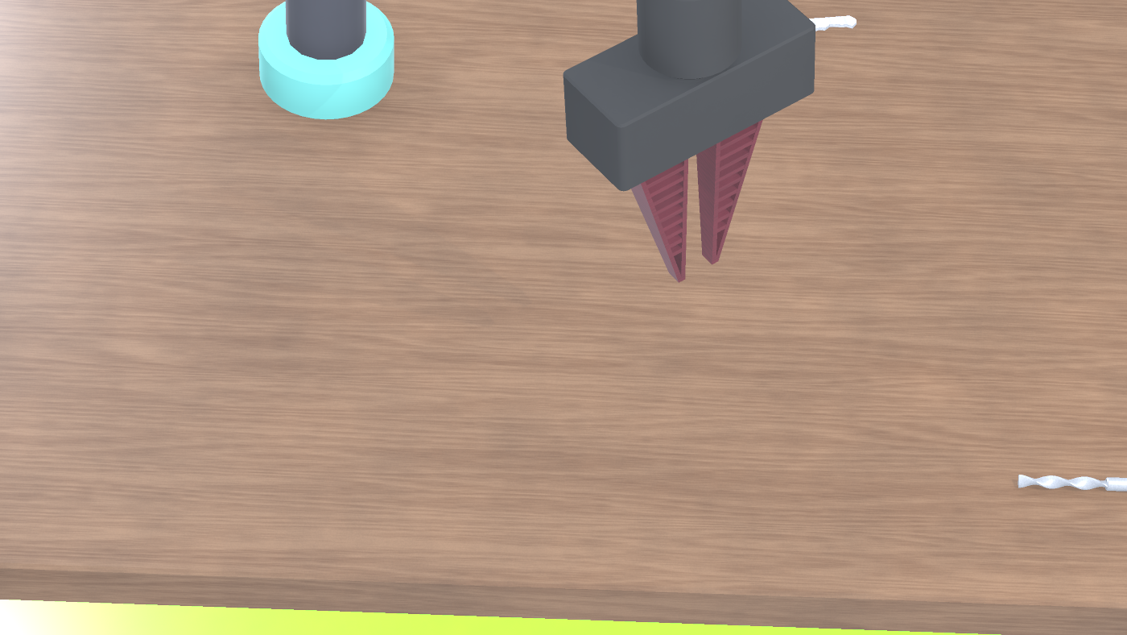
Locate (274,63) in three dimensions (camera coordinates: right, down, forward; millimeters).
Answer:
(-163, -143, 1780)

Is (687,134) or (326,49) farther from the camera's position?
(326,49)

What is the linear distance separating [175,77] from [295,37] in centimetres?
8.3

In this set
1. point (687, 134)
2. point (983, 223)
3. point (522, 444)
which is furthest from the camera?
point (983, 223)

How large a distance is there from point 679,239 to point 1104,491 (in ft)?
0.87

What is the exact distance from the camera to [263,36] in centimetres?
179.2

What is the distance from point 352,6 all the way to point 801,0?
0.29 m

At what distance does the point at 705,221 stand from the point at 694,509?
150mm

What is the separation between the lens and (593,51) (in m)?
1.85

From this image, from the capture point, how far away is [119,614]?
2.32m

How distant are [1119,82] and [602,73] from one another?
1.552ft

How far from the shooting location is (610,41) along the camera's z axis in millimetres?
1853

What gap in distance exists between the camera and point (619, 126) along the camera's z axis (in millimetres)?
1468

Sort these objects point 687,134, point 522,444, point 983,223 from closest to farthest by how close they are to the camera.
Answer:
point 687,134 < point 522,444 < point 983,223

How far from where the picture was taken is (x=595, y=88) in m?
1.49

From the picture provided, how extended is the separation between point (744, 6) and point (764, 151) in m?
0.28

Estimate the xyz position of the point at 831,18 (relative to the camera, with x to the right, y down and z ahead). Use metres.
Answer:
(0.159, -0.177, 1.871)

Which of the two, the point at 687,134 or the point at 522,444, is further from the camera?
the point at 522,444

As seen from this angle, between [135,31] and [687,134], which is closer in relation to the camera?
[687,134]

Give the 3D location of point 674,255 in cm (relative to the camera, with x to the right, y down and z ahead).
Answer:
(5.6, -3.1, 158.6)

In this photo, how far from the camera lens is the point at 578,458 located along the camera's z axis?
1640 millimetres

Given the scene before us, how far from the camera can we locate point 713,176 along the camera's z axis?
5.127ft

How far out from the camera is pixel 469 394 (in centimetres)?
166.6
